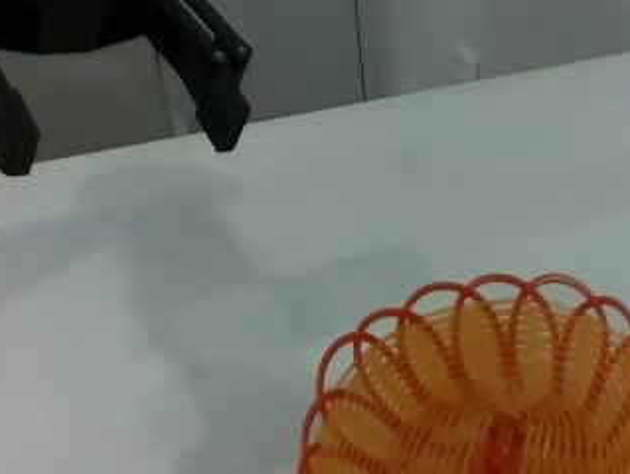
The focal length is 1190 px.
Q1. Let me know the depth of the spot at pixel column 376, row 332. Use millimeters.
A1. 588 mm

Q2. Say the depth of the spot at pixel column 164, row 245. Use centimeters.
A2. 68.8 cm

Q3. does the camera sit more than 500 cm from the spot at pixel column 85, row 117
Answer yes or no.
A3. No

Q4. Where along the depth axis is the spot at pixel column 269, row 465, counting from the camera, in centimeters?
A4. 51.5 cm

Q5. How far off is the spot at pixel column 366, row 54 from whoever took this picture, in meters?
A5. 2.226 m

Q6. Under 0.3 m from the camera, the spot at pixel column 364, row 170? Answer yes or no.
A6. No

